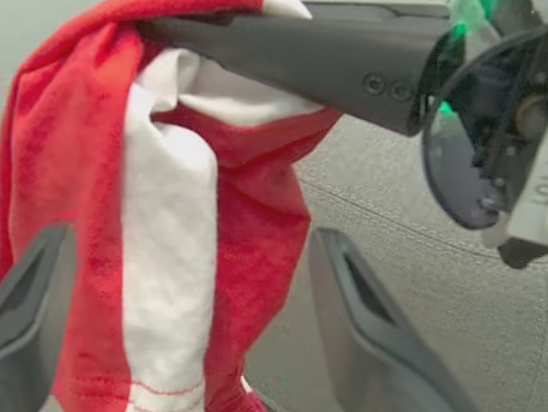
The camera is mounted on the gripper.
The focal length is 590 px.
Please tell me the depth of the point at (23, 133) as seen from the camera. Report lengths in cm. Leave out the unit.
15.5
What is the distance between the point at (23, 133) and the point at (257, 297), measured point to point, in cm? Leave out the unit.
8.4
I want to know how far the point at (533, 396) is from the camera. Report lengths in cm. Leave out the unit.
41.9
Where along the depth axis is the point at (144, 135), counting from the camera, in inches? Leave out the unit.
5.9
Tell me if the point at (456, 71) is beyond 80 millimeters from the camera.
yes
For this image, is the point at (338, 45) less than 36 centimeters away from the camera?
yes
